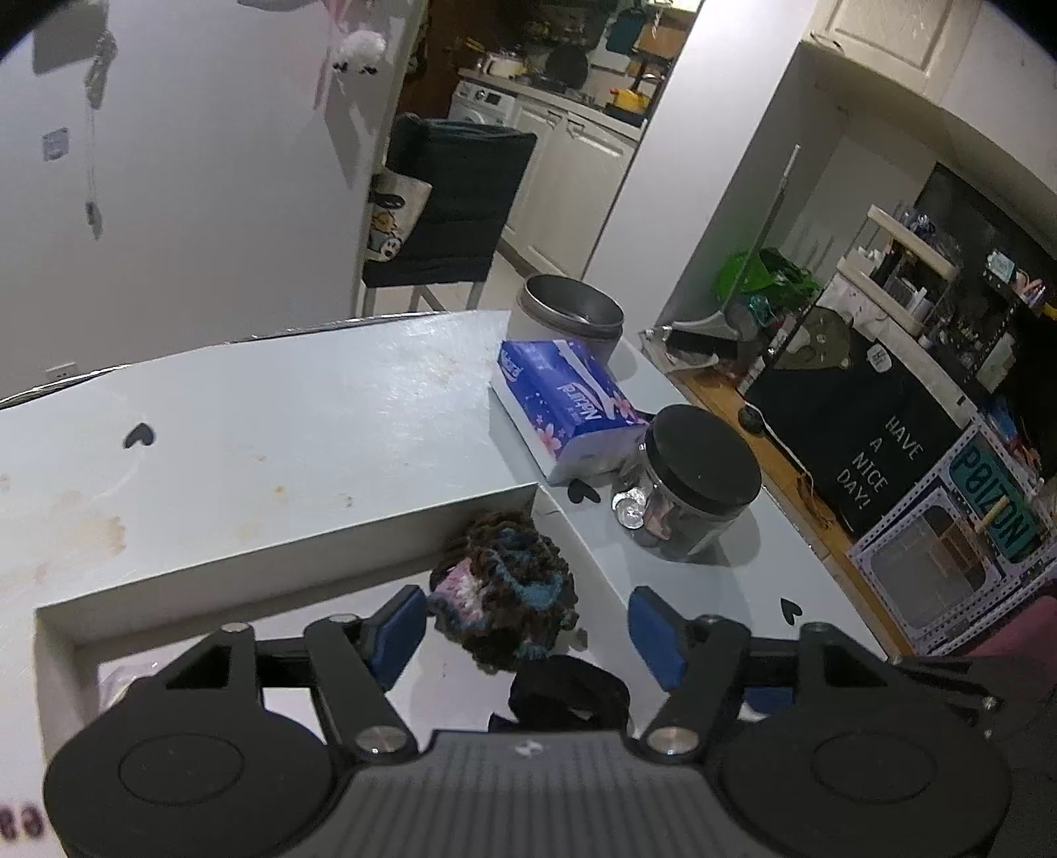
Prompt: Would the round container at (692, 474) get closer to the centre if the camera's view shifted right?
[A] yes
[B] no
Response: A

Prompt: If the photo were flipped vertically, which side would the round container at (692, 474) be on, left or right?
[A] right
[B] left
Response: A

